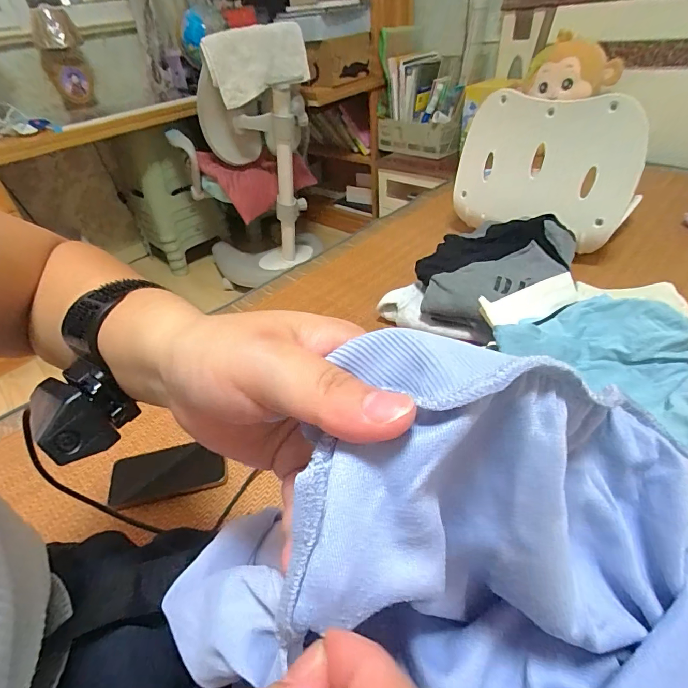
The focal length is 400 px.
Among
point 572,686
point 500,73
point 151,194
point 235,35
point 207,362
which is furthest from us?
point 151,194

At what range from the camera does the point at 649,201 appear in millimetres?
1133

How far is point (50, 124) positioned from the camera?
1.345m

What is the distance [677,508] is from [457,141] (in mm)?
1673

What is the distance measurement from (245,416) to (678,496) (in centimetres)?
21.3

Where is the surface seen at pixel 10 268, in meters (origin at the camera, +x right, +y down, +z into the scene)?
(-0.204, -0.046, 0.234)

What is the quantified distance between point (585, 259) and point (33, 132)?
1755mm

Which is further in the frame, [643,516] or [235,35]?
[235,35]

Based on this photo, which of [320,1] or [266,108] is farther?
[320,1]

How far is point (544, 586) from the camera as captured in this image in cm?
17.2

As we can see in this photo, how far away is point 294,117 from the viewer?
51.47 inches

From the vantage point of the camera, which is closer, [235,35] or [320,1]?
[235,35]

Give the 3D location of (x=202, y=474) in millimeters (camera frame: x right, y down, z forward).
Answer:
(-200, 182, 552)

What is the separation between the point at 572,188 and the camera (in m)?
0.837

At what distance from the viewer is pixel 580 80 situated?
1255 mm

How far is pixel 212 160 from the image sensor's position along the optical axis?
60.72 inches

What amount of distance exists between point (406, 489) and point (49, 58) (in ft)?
7.172

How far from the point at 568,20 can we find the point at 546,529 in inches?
68.33

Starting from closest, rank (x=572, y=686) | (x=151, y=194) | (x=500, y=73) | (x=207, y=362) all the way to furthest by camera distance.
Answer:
1. (x=207, y=362)
2. (x=572, y=686)
3. (x=500, y=73)
4. (x=151, y=194)

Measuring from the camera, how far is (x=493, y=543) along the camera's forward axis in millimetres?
166

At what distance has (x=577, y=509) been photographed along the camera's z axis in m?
0.212

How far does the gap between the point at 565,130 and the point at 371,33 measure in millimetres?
1070

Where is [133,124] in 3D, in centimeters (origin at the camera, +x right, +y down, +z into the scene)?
(-81.7, -84.4, 151.6)
